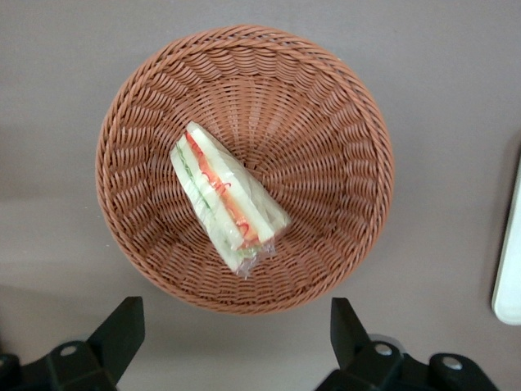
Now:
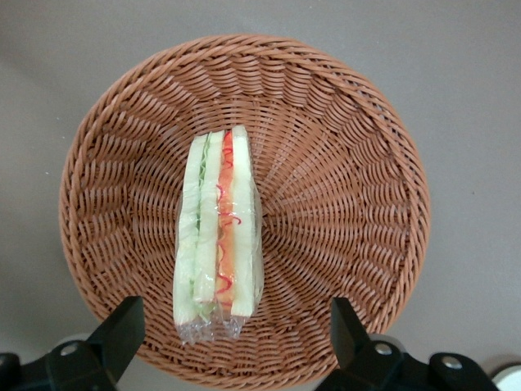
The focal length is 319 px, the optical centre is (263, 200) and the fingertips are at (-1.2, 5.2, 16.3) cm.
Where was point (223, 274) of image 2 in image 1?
[240, 222]
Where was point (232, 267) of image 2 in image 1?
[242, 215]
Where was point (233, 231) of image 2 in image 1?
[229, 192]
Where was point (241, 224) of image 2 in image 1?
[231, 185]
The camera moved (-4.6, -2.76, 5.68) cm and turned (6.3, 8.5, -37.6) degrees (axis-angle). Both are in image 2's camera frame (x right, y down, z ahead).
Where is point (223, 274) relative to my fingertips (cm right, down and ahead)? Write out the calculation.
Same point in image 1: (240, 222)
Lens distortion: small
Without the rotation = (240, 222) rotated by (-6.3, -8.5, 37.6) degrees = (174, 221)
Parallax in y = 221 − 274 = -53 px
Pixels from centre = 221 − 200 = 21 px
Depth = (focal length × move down − pixels from centre × move ahead) / parallax = (319 × (-2.76) − 21 × 5.68) / (-53) = (-880.44 − 119.28) / (-53) = -999.72 / (-53) = 18.9 cm
Right of the camera = (x − centre x) × depth / focal length = (223 − 263) × 18.9 / 319 = -2.4 cm
Down from the camera = (y − centre y) × depth / focal length = (274 − 200) × 18.9 / 319 = 4.4 cm
Offset = (right, down, depth) − fingertips = (-2.4, 4.4, 18.9) − (-1.2, 5.2, 16.3) = (-1.2, -0.8, 2.6) cm
Would closing now pinch that exact spot? no
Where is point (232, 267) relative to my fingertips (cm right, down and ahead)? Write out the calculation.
Same point in image 1: (242, 215)
Lens distortion: small
Without the rotation = (242, 215) rotated by (-6.3, -8.5, 37.6) degrees = (180, 217)
Parallax in x = 180 − 232 = -52 px
Pixels from centre = 180 − 263 = -83 px
Depth = (focal length × move right − pixels from centre × move ahead) / parallax = (319 × (-4.6) − (-83) × 5.68) / (-52) = (-1467.4 − (-471.44)) / (-52) = -995.96 / (-52) = 19.2 cm
Right of the camera = (x − centre x) × depth / focal length = (232 − 263) × 19.2 / 319 = -1.9 cm
Down from the camera = (y − centre y) × depth / focal length = (267 − 200) × 19.2 / 319 = 4.0 cm
Offset = (right, down, depth) − fingertips = (-1.9, 4.0, 19.2) − (-1.2, 5.2, 16.3) = (-0.7, -1.2, 2.9) cm
Would closing now pinch that exact spot? no
